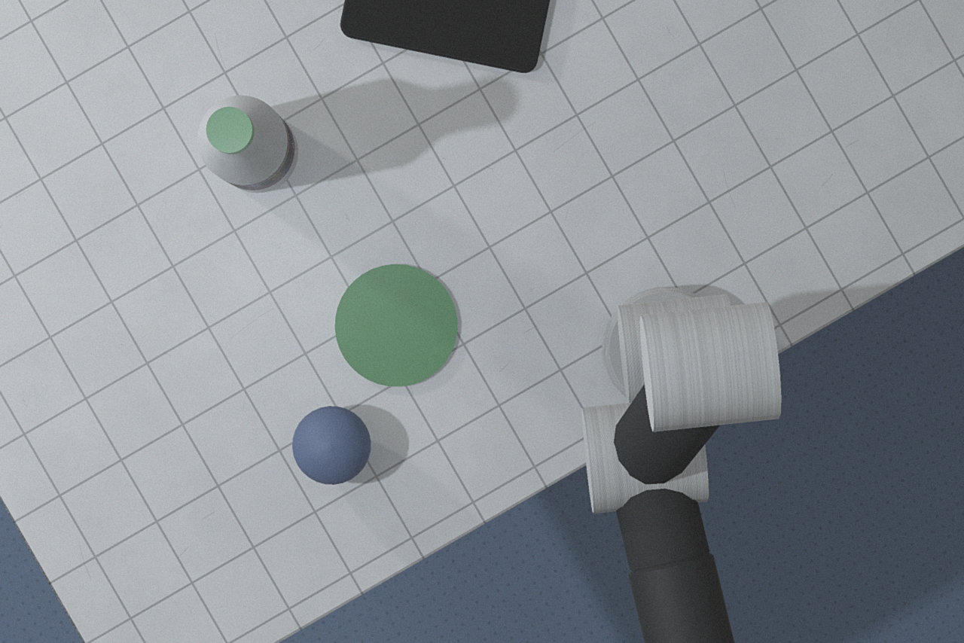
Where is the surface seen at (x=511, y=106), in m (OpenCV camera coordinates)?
(0.022, -0.157, 2.076)

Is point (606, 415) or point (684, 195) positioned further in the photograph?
point (684, 195)

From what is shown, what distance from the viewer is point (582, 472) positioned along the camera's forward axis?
2908 millimetres

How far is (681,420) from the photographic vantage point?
164.5 cm

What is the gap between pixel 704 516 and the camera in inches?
114.49

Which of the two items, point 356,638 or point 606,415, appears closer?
point 606,415

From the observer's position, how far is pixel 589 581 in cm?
290.8

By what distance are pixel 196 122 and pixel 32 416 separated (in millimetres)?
246

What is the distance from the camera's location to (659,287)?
2.044 metres

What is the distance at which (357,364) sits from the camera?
207.1 centimetres

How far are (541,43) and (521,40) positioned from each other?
0.048ft

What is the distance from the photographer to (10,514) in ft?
6.812

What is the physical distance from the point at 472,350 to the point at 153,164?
0.270 m

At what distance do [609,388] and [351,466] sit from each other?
0.200m

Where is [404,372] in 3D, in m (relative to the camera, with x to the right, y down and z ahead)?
(-0.056, 0.037, 2.071)

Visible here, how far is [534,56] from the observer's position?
2.068 metres

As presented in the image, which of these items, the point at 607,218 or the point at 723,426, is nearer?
the point at 607,218
